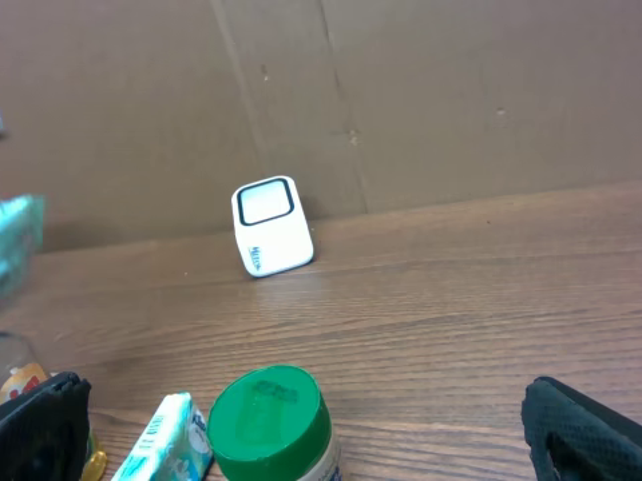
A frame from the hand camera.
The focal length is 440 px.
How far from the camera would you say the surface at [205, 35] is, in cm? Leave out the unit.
59.0
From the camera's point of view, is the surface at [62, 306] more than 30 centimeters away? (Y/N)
Y
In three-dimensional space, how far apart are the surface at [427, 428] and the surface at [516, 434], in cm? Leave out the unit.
5.7
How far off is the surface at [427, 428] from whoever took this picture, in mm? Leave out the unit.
299
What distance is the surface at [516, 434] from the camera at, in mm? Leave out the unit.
278
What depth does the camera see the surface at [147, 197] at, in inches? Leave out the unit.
30.4
